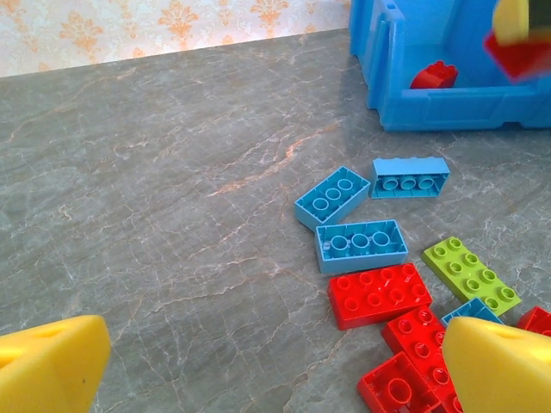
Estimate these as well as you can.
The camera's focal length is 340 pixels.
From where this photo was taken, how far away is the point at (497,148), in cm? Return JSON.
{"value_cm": 35.2}
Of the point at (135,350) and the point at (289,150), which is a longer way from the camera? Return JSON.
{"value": "point at (289,150)"}
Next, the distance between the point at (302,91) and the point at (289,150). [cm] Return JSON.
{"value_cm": 11.7}
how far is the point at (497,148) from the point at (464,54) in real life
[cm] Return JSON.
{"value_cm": 16.4}
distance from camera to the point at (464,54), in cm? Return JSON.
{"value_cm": 43.9}
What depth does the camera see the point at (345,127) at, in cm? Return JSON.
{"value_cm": 38.3}
